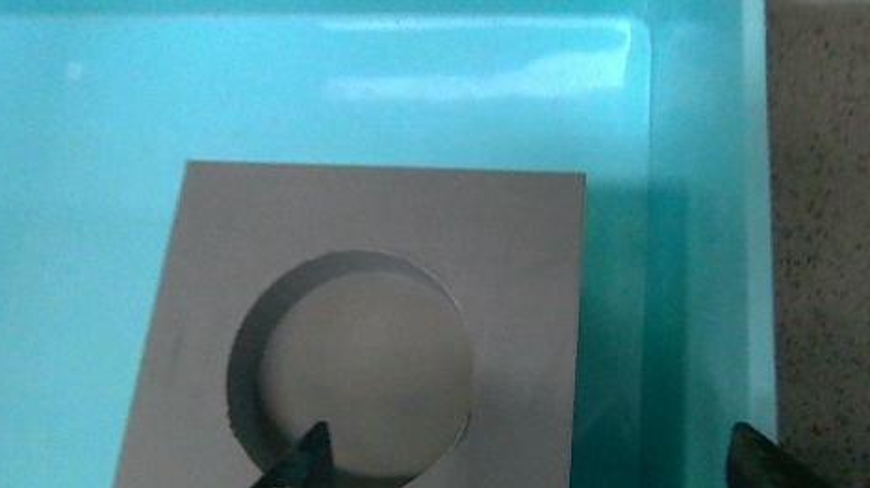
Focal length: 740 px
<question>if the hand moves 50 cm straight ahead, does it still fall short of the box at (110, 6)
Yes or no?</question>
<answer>no</answer>
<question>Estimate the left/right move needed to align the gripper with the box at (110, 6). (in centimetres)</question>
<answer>left: 14.0 cm</answer>
